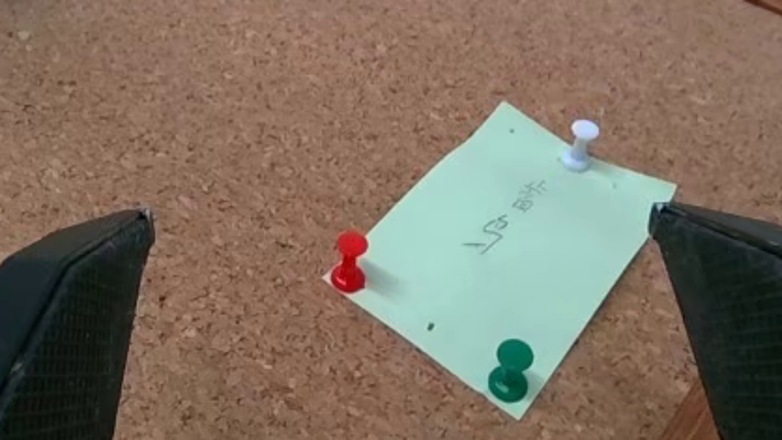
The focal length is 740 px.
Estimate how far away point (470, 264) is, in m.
0.161
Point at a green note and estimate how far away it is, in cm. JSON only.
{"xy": [509, 253], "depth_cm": 16.4}
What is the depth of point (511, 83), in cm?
20.7
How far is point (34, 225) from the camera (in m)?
0.167
